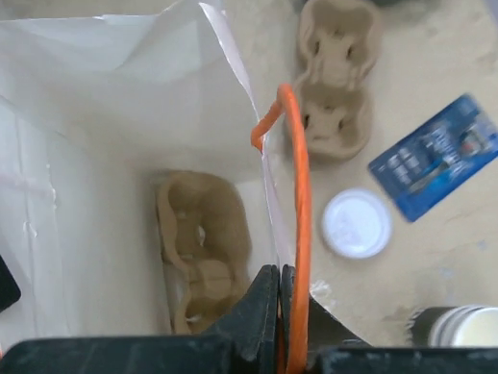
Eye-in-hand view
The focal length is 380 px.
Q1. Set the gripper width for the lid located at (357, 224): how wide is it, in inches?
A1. About 3.7 inches

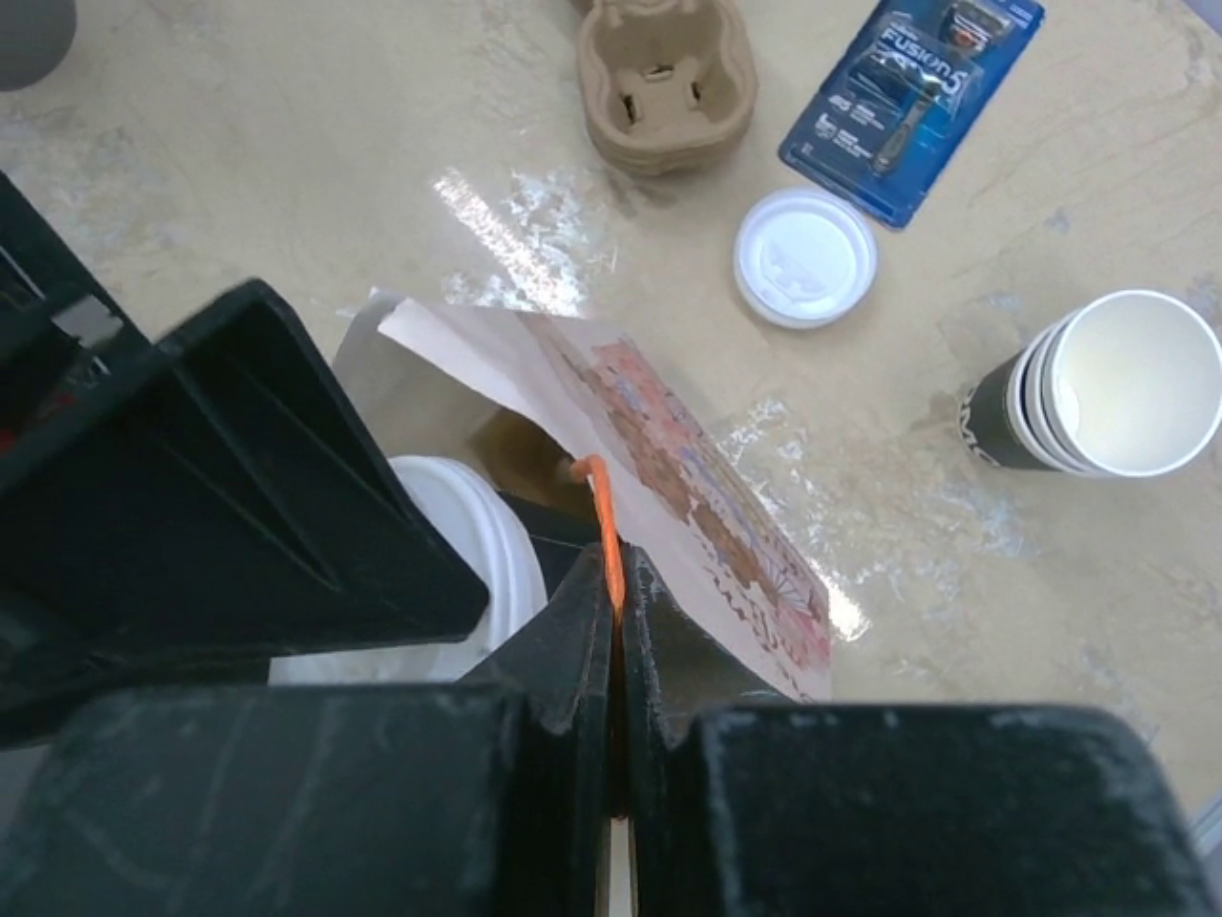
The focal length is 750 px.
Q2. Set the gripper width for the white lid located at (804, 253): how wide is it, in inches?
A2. About 3.8 inches

